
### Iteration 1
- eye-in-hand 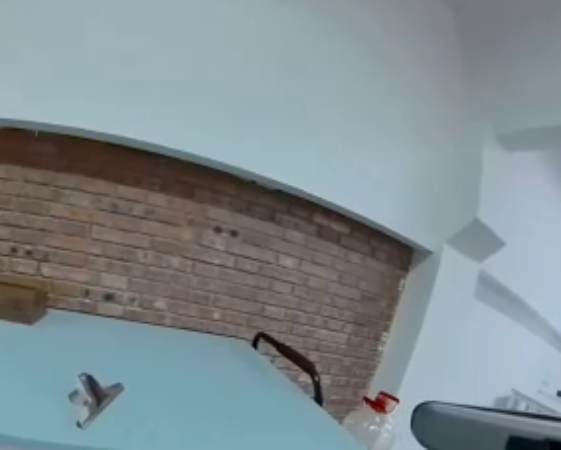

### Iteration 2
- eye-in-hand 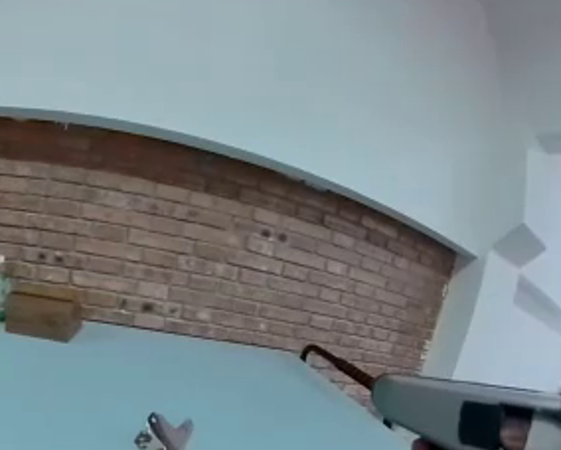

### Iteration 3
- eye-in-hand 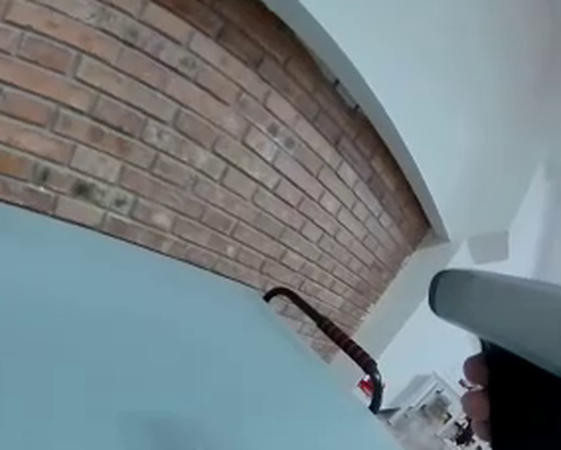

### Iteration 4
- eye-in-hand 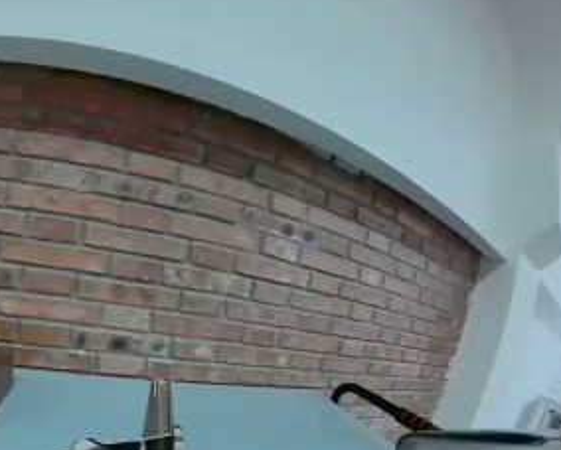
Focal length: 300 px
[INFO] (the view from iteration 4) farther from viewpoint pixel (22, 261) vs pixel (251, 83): pixel (251, 83)
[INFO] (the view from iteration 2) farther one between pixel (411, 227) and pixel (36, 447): pixel (411, 227)
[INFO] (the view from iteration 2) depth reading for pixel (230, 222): 109 cm
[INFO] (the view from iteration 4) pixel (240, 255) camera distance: 73 cm
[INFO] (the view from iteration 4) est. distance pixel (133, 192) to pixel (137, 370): 41 cm
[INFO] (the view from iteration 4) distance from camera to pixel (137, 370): 56 cm
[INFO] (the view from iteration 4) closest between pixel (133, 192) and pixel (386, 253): pixel (133, 192)
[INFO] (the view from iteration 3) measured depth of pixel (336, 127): 99 cm
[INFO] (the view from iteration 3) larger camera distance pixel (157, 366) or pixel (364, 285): pixel (364, 285)
